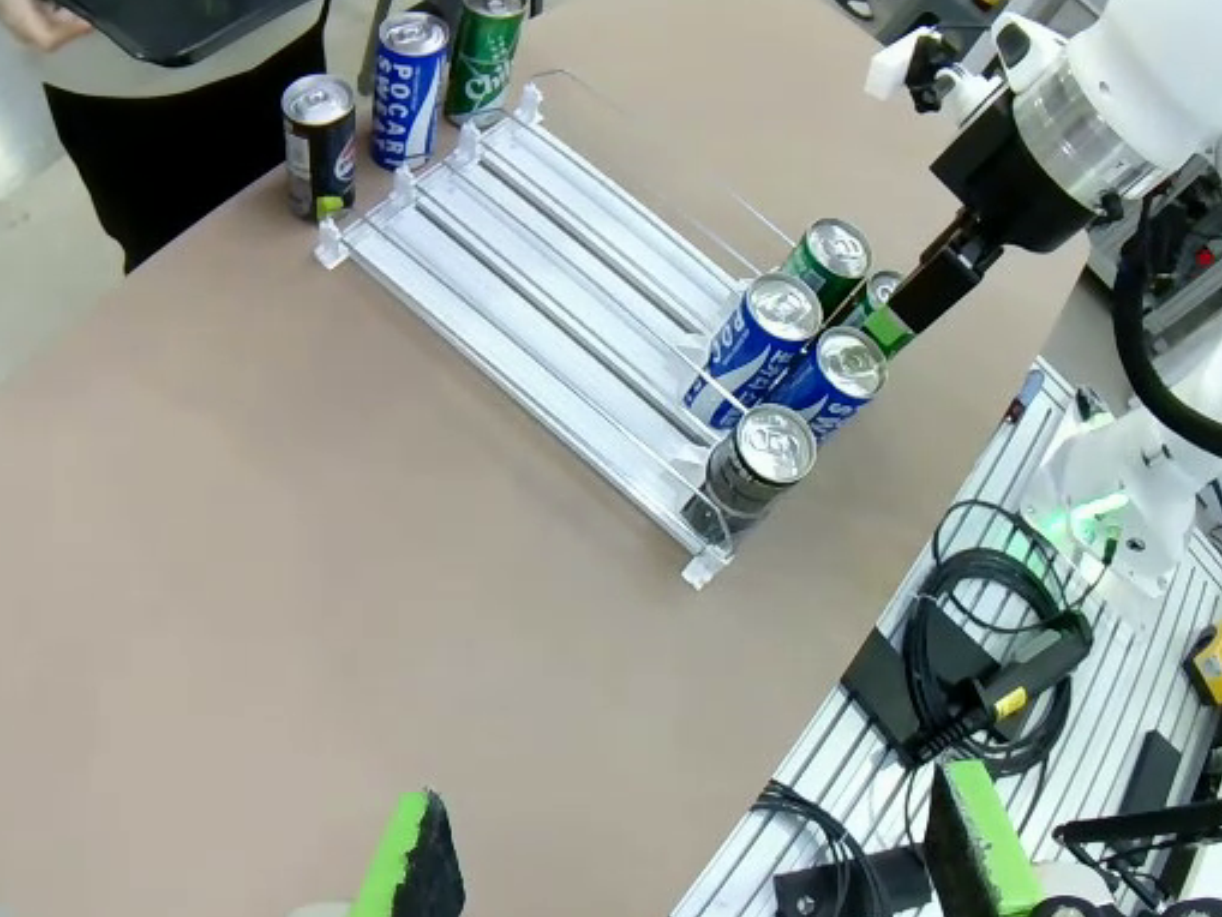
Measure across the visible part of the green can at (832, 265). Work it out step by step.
Actual size ≈ 4.9 cm
Endpoints: (805, 238), (856, 289)
Size in the image = √((856 - 805)² + (289 - 238)²) = 72 px
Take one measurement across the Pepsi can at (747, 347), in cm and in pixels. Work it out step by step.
Actual size ≈ 5.0 cm
Endpoints: (721, 328), (783, 374)
Size in the image = √((783 - 721)² + (374 - 328)²) = 77 px
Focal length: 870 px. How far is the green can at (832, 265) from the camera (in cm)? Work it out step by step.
Distance from the camera = focal length · actual size / size in the image = 870 · 4.9 / 72 = 59.2 cm
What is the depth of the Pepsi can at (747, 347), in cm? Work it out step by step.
Distance from the camera = focal length · actual size / size in the image = 870 · 5.0 / 77 = 56.5 cm
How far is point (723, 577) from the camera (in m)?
0.62
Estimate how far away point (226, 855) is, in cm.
46.9
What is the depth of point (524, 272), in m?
0.65
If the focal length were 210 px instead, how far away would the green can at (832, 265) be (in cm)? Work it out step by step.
Distance from the camera = focal length · actual size / size in the image = 210 · 4.9 / 72 = 14.3 cm
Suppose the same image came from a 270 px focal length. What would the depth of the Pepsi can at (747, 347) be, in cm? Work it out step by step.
Distance from the camera = focal length · actual size / size in the image = 270 · 5.0 / 77 = 17.5 cm
